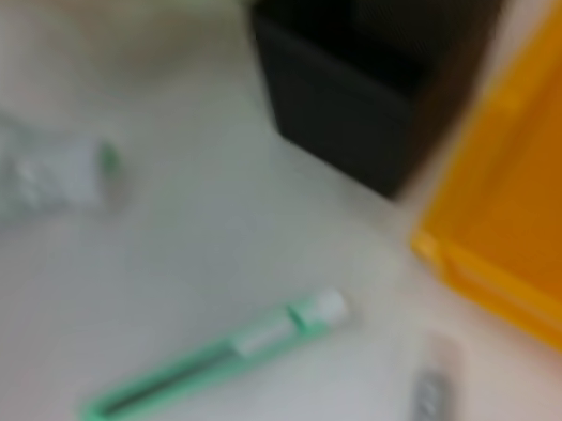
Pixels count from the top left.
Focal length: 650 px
Q1. Give me the direct distance from the spot at pixel (x=153, y=103) to the spot at pixel (x=511, y=180). [cm]
A1. ~18.6 cm

Q2. What's the camera's distance to the spot at pixel (x=511, y=180)? [cm]
A2. ~30.7 cm

Q3. For this image, determine the depth of the spot at pixel (x=318, y=140). [cm]
A3. ~29.8 cm

